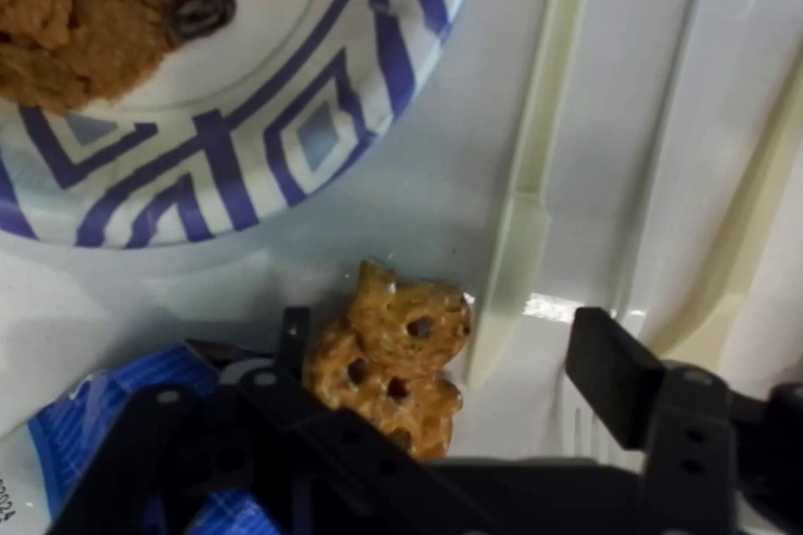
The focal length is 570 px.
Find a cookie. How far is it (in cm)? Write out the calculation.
Location: (409, 318)
Opposite edges: (351, 305), (467, 339)
Size in the image = √((467 - 351)² + (339 - 305)²) = 121 px
Actual size ≈ 3.7 cm
Distance from the camera = focal length × actual size / size in the image = 570 × 3.7 / 121 = 17.4 cm
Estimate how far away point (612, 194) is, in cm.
17.7
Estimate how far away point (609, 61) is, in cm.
16.3
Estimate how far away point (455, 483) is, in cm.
9.2
